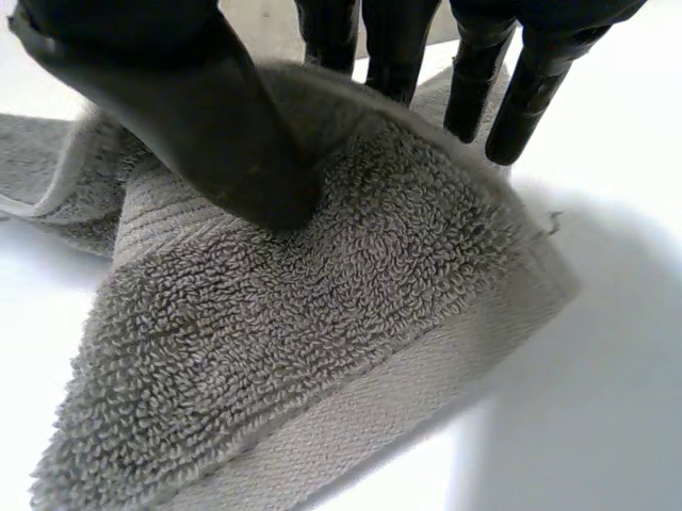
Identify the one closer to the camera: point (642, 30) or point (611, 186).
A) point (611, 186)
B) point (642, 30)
A
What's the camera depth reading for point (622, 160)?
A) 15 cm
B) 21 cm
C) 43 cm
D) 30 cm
D
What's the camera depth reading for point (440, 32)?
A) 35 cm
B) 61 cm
B
